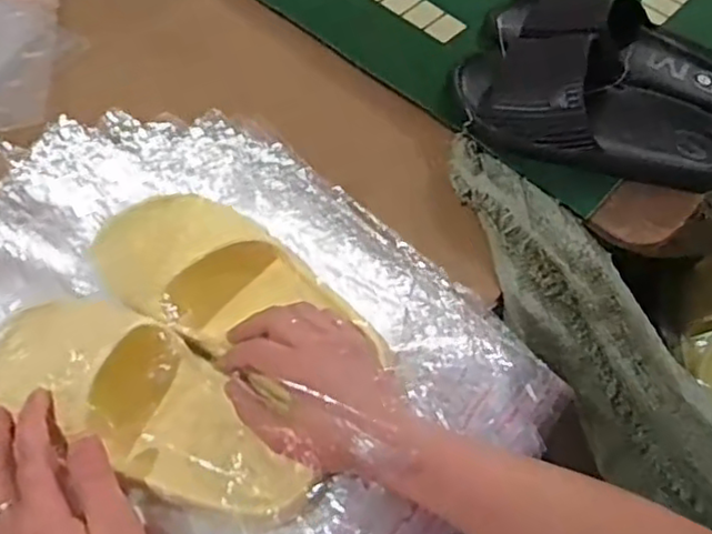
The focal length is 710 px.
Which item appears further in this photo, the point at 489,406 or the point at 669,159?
the point at 669,159

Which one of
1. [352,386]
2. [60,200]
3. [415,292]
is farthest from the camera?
[60,200]

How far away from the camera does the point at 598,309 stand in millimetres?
608

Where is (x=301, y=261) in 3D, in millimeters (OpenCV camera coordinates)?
(-38, -6, 590)

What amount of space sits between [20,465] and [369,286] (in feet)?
0.814

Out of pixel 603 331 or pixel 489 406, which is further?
pixel 603 331

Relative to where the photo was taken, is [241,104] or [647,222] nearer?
[647,222]

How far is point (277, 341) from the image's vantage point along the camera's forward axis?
51.0 cm

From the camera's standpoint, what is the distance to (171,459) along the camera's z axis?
512 mm

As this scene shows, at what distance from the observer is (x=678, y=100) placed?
0.627 meters

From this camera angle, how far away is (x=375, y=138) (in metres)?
0.662

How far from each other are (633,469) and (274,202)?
1.449 ft

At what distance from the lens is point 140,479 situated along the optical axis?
501 mm

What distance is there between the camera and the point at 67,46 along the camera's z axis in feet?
2.422

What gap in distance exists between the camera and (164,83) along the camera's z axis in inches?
27.98

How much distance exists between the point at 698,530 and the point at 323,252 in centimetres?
34.5

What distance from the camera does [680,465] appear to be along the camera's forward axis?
2.035ft

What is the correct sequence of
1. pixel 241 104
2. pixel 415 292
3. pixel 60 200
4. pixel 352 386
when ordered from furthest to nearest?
pixel 241 104 > pixel 60 200 > pixel 415 292 > pixel 352 386

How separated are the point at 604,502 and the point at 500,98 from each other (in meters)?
0.376

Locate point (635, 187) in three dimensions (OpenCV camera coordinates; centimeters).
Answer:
(25.6, -7.3, 61.0)

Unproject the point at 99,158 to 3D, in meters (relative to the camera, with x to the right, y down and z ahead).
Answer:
(-0.201, -0.091, 0.635)

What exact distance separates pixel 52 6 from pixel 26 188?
24.9cm

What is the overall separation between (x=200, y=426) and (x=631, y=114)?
45.1cm
